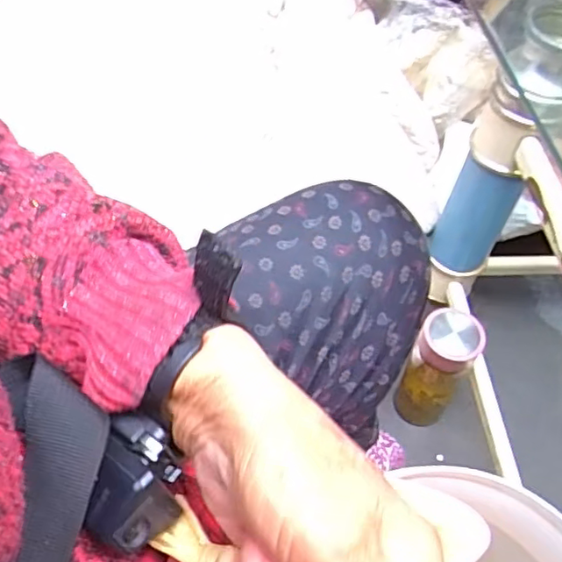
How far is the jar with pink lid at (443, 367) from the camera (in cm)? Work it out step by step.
Opposite edges: (464, 312), (416, 426)
Physical size ≈ 15.1 cm
Apparent size = sqrt((464 - 416)^2 + (426 - 312)^2) = 124 px
Focal length ≈ 590 px
Depth = focal length * physical size / apparent size = 590 * 15.1 / 124 = 71.8 cm
